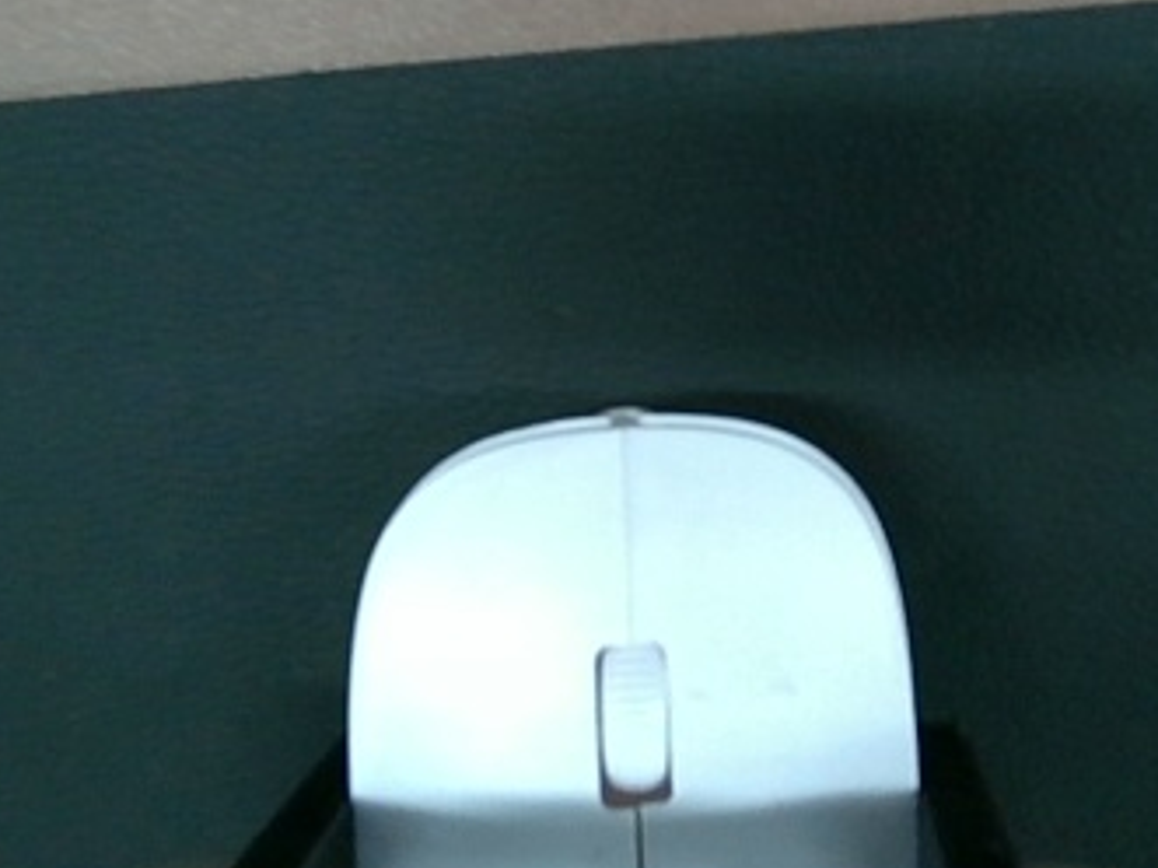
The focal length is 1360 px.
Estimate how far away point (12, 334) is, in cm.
16.3
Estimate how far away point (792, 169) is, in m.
0.160
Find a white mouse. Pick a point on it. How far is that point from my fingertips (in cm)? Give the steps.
Where the fingertips would meet: at (653, 832), depth ≈ 16.4 cm
White mouse: at (638, 785), depth ≈ 14.2 cm
Ahead = object depth - fingertip depth = 14.2 - 16.4 = -2.2 cm
Right of the fingertips ≈ 0.0 cm
Down from the fingertips ≈ -1.3 cm
Straight-line distance = √(ahead² + right² + down²) = √((-2.2)² + 0.0² + (-1.3)²) = 2.6 cm
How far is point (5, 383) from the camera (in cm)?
16.4
